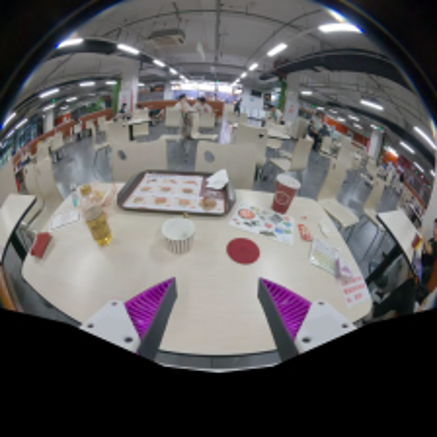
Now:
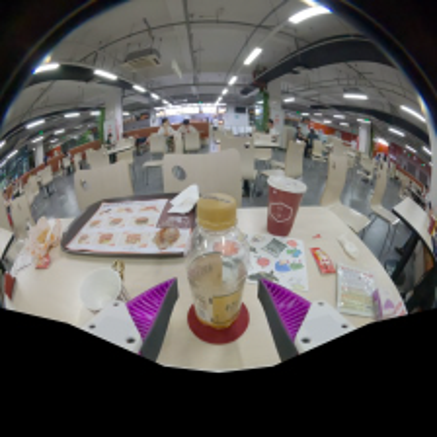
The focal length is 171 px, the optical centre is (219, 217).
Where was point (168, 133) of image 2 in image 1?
[185, 109]
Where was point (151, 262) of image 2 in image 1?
[200, 218]
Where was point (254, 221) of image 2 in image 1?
[264, 201]
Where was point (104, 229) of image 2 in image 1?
[157, 194]
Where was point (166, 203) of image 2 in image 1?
[203, 180]
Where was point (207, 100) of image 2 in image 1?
[225, 80]
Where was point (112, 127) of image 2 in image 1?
[126, 97]
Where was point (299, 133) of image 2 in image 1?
[311, 126]
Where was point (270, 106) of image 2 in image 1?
[286, 95]
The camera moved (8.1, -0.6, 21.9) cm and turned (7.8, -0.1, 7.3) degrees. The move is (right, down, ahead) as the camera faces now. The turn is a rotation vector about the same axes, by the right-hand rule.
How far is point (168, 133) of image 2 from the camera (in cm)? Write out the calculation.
Same point in image 1: (185, 109)
Lens distortion: too large to triangulate
Depth ≈ 369.4 cm
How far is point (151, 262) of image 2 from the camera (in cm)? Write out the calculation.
Same point in image 1: (200, 218)
Lens distortion: too large to triangulate
Depth ≈ 31.4 cm
